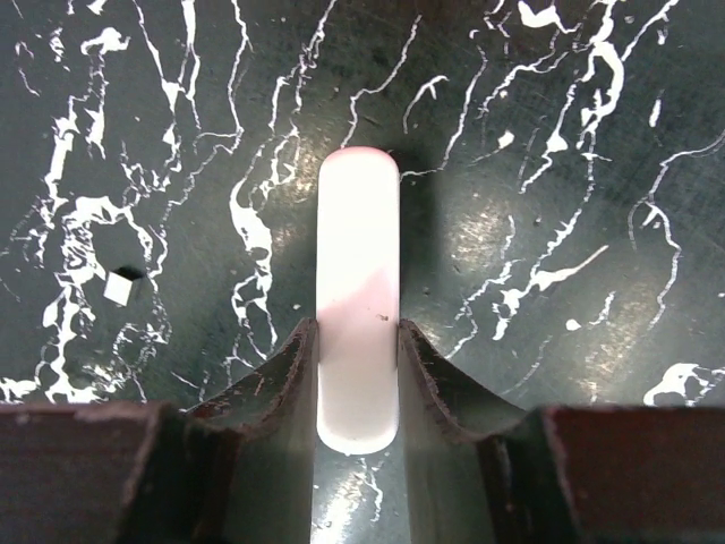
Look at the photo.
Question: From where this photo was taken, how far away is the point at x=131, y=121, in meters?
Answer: Approx. 0.206 m

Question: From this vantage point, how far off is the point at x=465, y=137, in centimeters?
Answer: Approx. 19.0 cm

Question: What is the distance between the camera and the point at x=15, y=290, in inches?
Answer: Approx. 9.4 in

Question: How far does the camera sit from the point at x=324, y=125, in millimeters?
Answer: Approx. 196 mm

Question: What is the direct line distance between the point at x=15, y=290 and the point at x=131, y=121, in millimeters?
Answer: Approx. 118 mm

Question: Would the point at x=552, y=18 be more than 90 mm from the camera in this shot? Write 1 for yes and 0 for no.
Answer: 1

